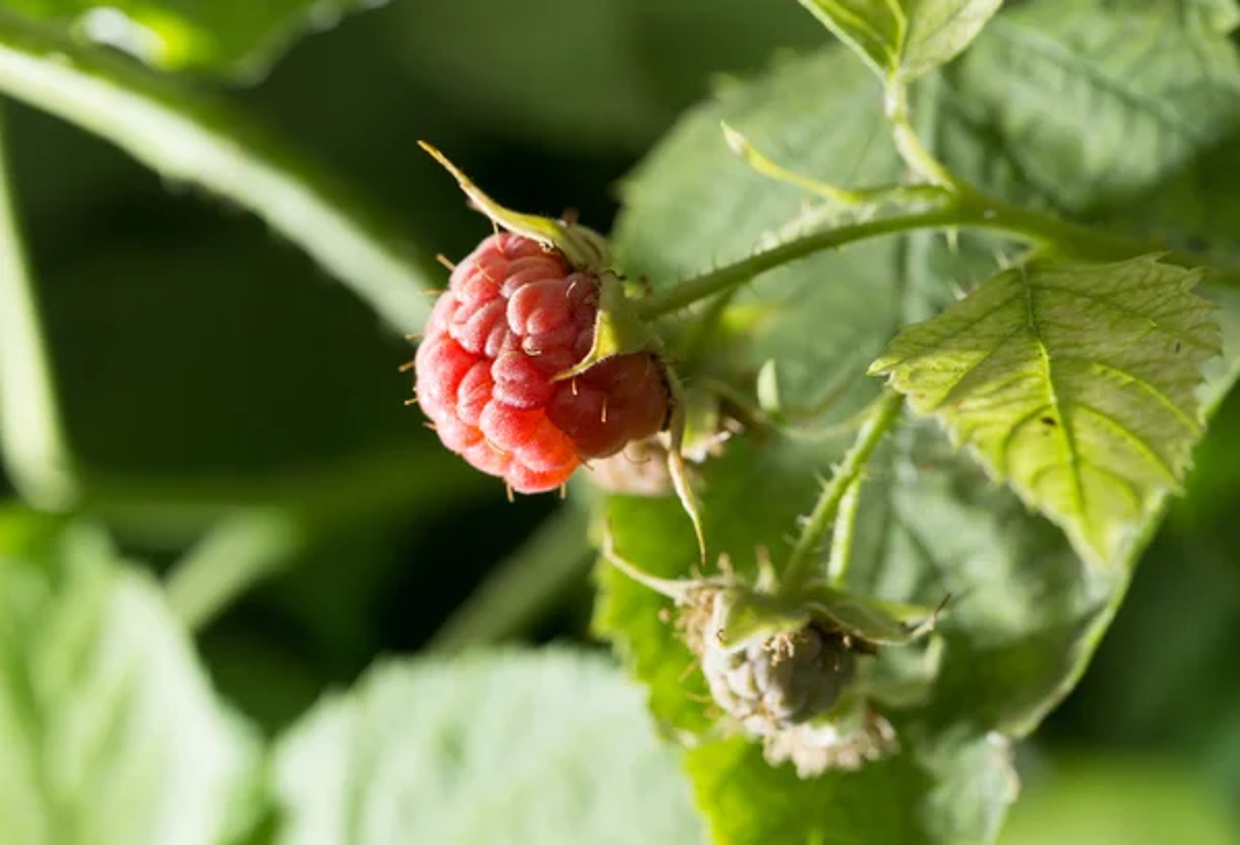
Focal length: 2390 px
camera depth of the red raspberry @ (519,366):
147 mm
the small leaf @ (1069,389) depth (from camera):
151 mm
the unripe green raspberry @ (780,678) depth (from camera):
156 mm
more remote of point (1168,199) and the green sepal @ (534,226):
point (1168,199)
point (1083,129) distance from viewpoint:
187 mm
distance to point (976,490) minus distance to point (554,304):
38 mm
